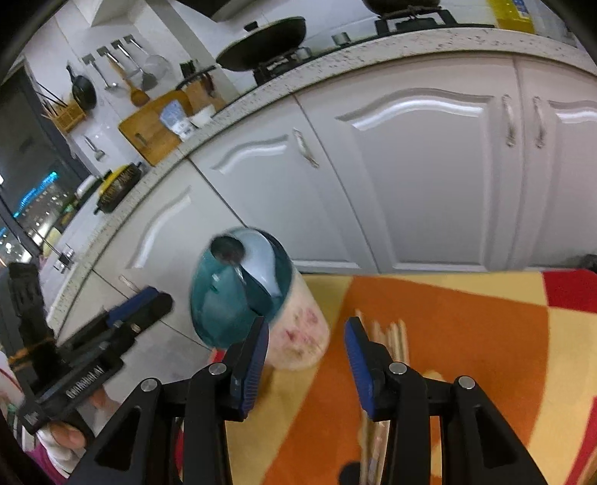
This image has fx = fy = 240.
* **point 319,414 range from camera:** 0.20m
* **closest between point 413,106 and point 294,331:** point 294,331
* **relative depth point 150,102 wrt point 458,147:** 0.42m
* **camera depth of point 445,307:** 0.22m
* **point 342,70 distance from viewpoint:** 0.33m
